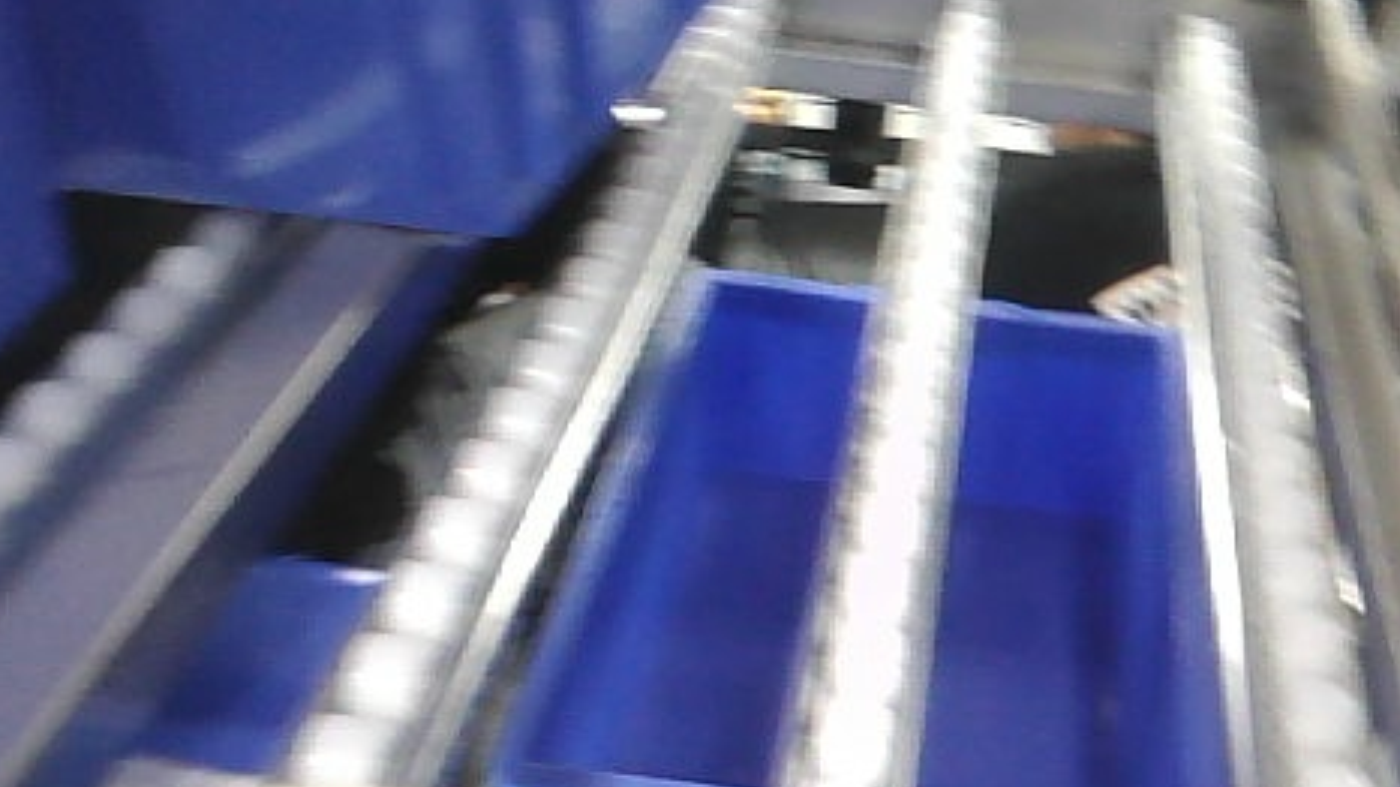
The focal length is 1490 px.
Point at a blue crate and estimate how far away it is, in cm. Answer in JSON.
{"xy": [371, 34], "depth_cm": 55.2}
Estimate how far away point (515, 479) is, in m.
0.547
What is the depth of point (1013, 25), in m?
0.987
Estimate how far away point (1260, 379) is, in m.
0.631
